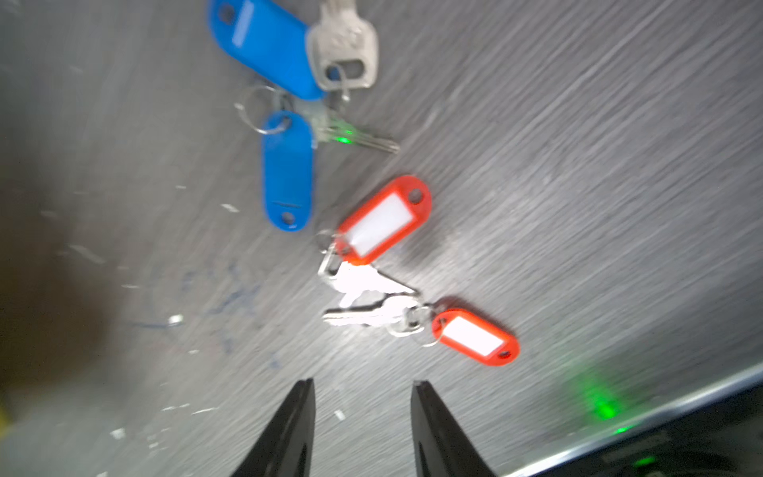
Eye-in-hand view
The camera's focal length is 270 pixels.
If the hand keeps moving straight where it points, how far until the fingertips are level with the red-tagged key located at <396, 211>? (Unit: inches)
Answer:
Close to 1.9 inches.
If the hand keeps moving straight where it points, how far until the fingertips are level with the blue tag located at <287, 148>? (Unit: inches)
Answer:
Close to 2.1 inches.
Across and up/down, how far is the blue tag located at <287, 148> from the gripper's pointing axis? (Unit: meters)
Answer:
The gripper should go 0.035 meters to the left and 0.070 meters up.
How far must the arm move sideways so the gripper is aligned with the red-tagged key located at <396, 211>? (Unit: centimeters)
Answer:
Best guess: 1.1 centimeters to the right.
